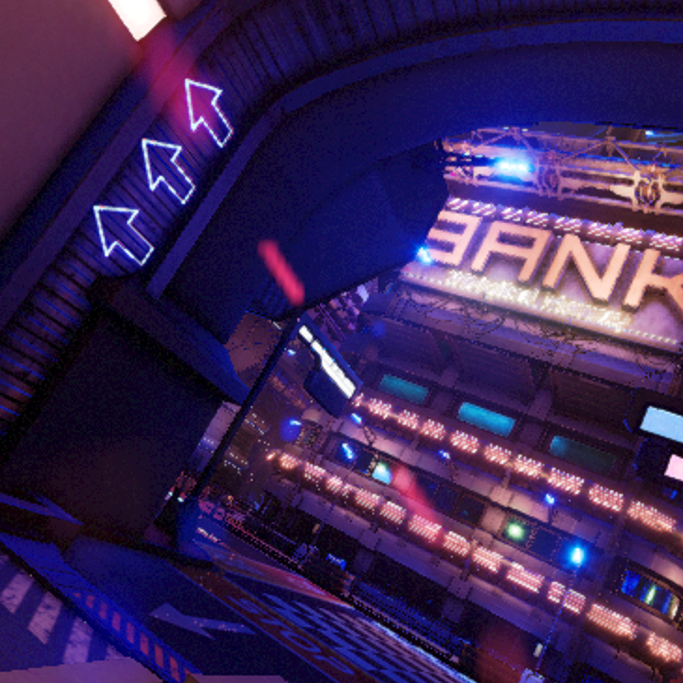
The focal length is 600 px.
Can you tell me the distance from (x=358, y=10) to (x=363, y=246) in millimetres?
7670

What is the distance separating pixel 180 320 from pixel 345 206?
22.1 ft

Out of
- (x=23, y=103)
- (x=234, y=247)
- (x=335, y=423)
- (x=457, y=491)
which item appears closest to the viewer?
(x=23, y=103)

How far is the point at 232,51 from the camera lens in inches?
447

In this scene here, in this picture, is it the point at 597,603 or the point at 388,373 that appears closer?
the point at 597,603

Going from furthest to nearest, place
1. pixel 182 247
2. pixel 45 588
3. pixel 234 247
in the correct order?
1. pixel 234 247
2. pixel 182 247
3. pixel 45 588

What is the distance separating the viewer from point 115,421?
1105cm

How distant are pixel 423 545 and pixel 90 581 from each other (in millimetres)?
22846

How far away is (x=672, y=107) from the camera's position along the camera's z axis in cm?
1170

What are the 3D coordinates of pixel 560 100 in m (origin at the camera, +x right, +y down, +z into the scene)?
(4.53, -4.97, 12.70)

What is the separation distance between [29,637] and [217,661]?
119 inches

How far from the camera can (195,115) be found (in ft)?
36.7

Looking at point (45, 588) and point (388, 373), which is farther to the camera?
point (388, 373)

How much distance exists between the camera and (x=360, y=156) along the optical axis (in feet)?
47.1

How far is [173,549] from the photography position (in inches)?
526

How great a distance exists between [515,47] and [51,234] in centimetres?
923

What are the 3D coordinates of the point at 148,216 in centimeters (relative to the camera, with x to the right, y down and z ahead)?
(-347, -223, 1092)

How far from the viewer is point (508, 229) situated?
33614mm

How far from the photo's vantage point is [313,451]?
108 feet

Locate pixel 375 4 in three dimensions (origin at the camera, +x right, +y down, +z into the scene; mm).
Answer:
(607, -6052, 11163)

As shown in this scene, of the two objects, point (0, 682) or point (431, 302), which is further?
point (431, 302)

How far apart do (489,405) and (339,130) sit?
20996mm

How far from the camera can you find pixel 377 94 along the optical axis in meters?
13.1
